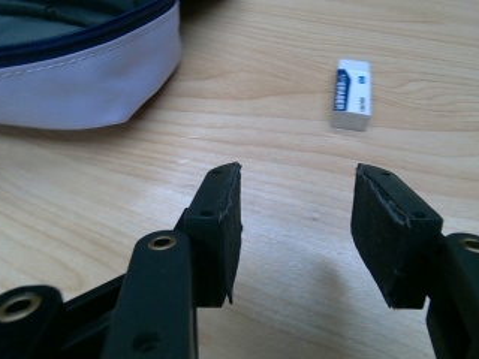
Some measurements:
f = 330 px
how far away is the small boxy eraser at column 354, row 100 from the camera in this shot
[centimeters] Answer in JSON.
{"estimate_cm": 15.6}

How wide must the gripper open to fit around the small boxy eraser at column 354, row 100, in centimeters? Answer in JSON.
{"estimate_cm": 1.7}

